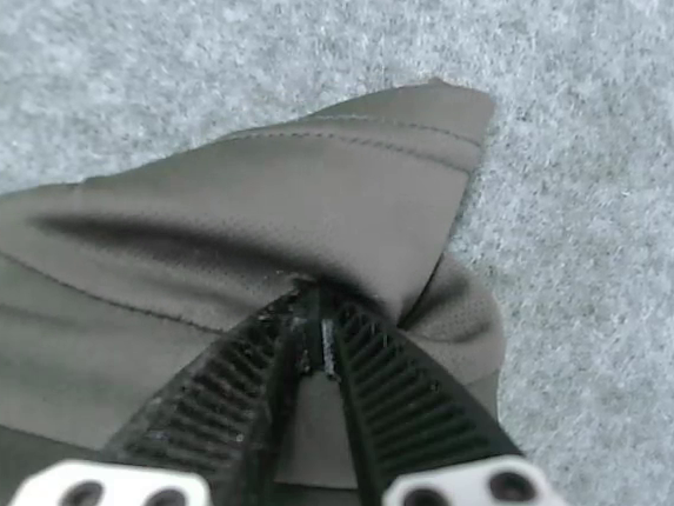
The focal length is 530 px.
The z-distance from the camera to the spot at pixel (17, 27) is 12 cm.
The z-distance from the camera to the shirt at (259, 205) is 12 cm.
The z-distance from the camera to the spot at pixel (620, 398) is 16 cm.
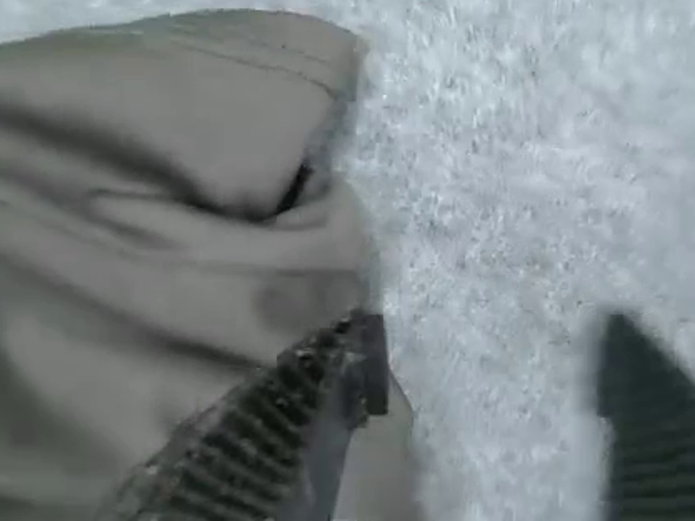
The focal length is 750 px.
The z-distance from the camera to the spot at pixel (325, 40) is 22 cm.
The z-distance from the camera to the shirt at (94, 162) is 20 cm.
The z-distance from the camera to the spot at pixel (347, 358) is 12 cm.
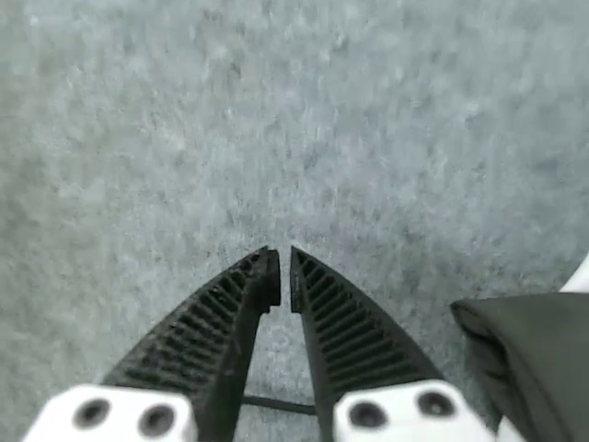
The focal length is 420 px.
The z-distance from the camera to the spot at pixel (287, 386) is 18 cm.
The z-distance from the camera to the dark olive shirt at (544, 354) is 13 cm.
The z-distance from the camera to the spot at pixel (453, 280) is 19 cm.
